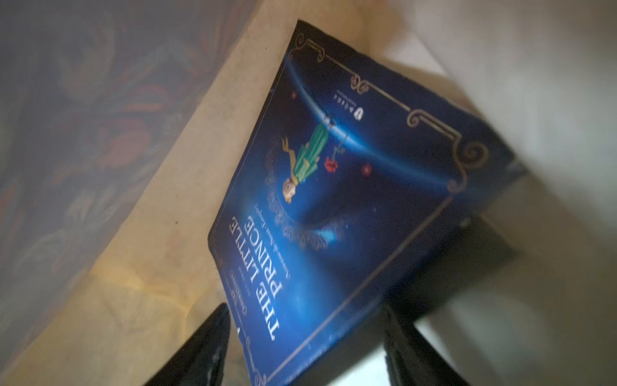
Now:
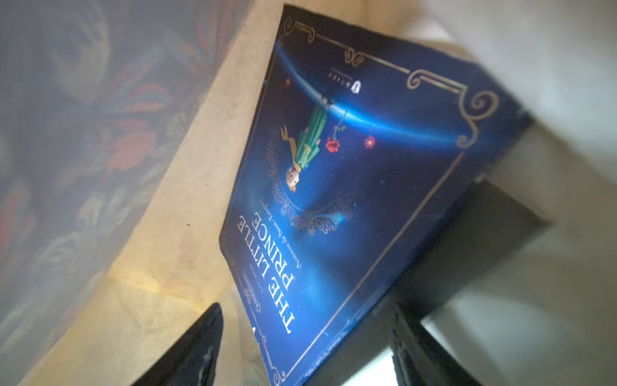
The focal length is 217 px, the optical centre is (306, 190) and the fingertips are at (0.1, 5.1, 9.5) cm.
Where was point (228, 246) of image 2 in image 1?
[217, 245]
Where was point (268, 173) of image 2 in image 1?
[265, 181]
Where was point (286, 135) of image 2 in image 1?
[286, 146]
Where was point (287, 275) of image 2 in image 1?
[275, 282]
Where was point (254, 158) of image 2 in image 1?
[251, 164]
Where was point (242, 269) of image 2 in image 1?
[230, 270]
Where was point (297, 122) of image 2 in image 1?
[298, 135]
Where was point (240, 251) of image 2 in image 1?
[229, 252]
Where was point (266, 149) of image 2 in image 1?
[265, 157]
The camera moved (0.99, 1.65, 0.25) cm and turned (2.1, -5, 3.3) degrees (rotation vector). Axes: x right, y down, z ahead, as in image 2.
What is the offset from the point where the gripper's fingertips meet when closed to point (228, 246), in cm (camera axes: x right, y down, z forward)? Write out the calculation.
Same point in image 1: (217, 245)
Lens distortion: small
With the camera's turn undone = (217, 245) rotated by (-2.1, 5, -3.3) degrees = (241, 256)
Shift in x = 241 - 228 = 13 px
Pixels from centre = 241 - 306 = -65 px
Depth = (focal length * move right - pixels from centre * move ahead) / shift = (217 * 0.99 - (-65) * 0.25) / 13 = (214.83 - (-16.25)) / 13 = 231.08 / 13 = 17.8 cm
Right of the camera ≈ -6.4 cm
Down from the camera ≈ 4.3 cm
Offset = (right, down, depth) - fingertips = (-6.4, 4.3, 17.8) - (0.1, 5.1, 9.5) = (-6.5, -0.8, 8.3) cm
Is that point where the fingertips would close? no
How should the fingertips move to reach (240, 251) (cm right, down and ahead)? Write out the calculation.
Same point in image 1: (229, 252)
Lens distortion: small
With the camera's turn undone = (229, 252) rotated by (-2.1, 5, -3.3) degrees = (253, 263)
Shift in x = 253 - 240 = 13 px
Pixels from centre = 253 - 306 = -53 px
Depth = (focal length * move right - pixels from centre * move ahead) / shift = (217 * 0.99 - (-53) * 0.25) / 13 = (214.83 - (-13.25)) / 13 = 228.08 / 13 = 17.5 cm
Right of the camera ≈ -5.4 cm
Down from the camera ≈ 4.6 cm
Offset = (right, down, depth) - fingertips = (-5.4, 4.6, 17.5) - (0.1, 5.1, 9.5) = (-5.5, -0.5, 8.0) cm
Is that point where the fingertips would close? no
